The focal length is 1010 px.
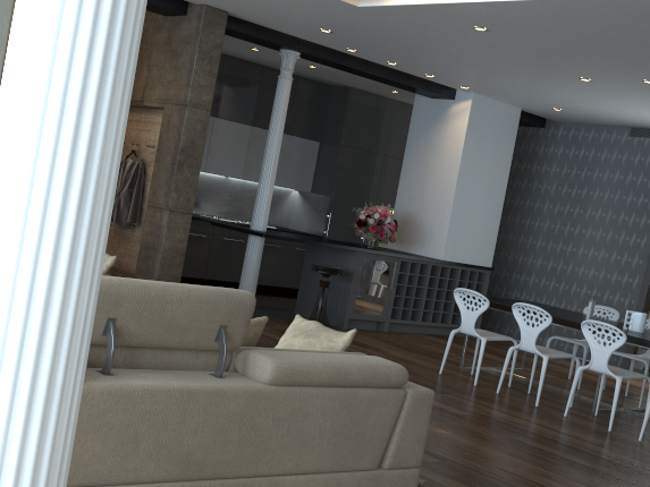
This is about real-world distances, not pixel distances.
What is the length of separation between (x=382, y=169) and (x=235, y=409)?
10615mm

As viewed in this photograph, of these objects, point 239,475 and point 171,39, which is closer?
point 239,475

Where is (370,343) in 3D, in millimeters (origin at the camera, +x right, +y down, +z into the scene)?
(476, 1049, 10492)

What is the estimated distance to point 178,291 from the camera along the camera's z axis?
154 inches

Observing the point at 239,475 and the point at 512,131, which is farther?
the point at 512,131

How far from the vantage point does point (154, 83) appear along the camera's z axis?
33.1 feet

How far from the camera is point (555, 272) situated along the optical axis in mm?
13056

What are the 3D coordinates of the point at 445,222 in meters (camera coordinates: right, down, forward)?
(1.46, -0.25, 12.17)

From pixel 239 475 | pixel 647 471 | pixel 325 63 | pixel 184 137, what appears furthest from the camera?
pixel 325 63

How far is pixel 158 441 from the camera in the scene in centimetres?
376

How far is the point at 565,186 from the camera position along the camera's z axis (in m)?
13.1

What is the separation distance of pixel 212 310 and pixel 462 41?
5555mm

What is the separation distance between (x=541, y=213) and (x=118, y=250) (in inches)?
228

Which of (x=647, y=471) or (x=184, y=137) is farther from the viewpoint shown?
(x=184, y=137)

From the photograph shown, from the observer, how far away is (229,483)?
4.00 metres

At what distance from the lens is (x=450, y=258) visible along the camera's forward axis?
12.2m

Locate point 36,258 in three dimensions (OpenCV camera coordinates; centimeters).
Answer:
(-37, 2, 132)

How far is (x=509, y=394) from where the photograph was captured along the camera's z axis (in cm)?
874

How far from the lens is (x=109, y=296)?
3.73m

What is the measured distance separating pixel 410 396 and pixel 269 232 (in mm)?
6421

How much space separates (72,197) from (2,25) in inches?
300

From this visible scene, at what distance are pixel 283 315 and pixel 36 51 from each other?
408 inches

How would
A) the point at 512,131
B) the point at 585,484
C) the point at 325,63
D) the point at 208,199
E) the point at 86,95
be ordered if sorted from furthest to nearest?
the point at 208,199, the point at 512,131, the point at 325,63, the point at 585,484, the point at 86,95
